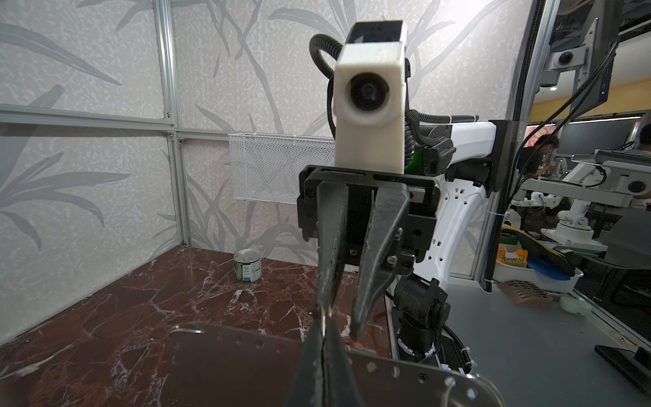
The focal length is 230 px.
<question>How far into the scene is the spot at pixel <58, 72>, counting from the camera in centimetres?</question>
<answer>~49cm.</answer>
<question>Is the spot at pixel <400, 203> more in the foreground than the spot at pixel <276, 308>?</question>
<answer>Yep.</answer>
<question>I want to know how far the spot at pixel <476, 60> is from the camera. Answer in centimetres.</question>
<answer>~60cm.</answer>
<question>From the camera, how far is the spot at pixel <584, 33> in centimetres?</question>
<answer>~54cm.</answer>
